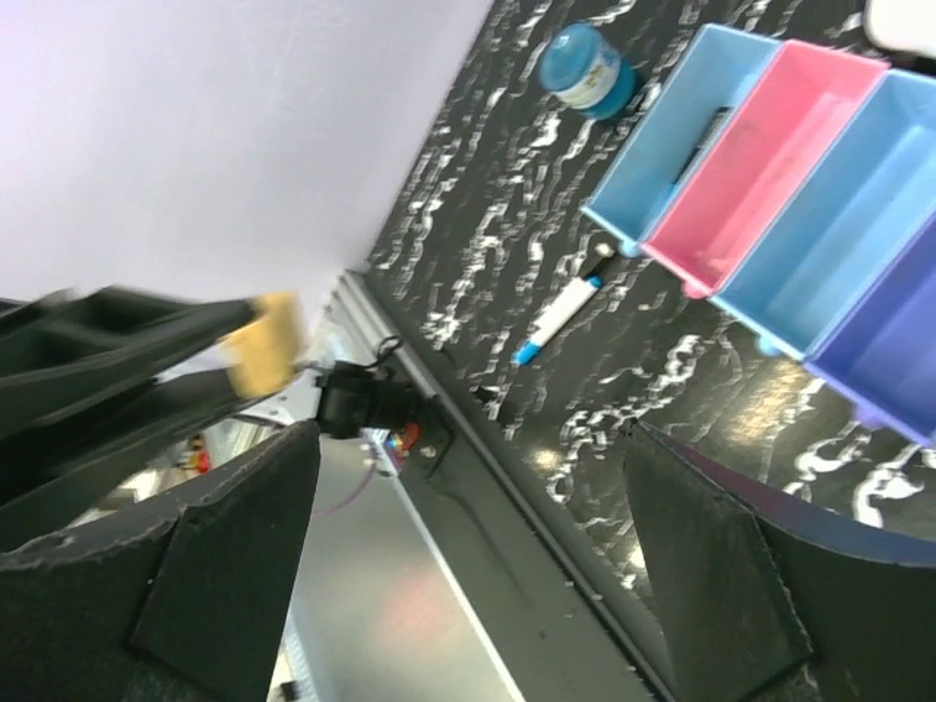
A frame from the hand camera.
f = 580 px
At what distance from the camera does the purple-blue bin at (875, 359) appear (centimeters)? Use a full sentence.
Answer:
In this image, the depth of the purple-blue bin at (875, 359) is roughly 37.7 centimeters.
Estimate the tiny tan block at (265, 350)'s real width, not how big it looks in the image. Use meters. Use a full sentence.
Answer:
The tiny tan block at (265, 350) has a width of 0.023 meters.
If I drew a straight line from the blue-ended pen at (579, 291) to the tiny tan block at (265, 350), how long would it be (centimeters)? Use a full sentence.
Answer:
A string stretched from the blue-ended pen at (579, 291) to the tiny tan block at (265, 350) would measure 44.0 centimeters.
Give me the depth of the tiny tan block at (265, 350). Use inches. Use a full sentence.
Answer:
From the lens, the tiny tan block at (265, 350) is about 6.5 inches away.
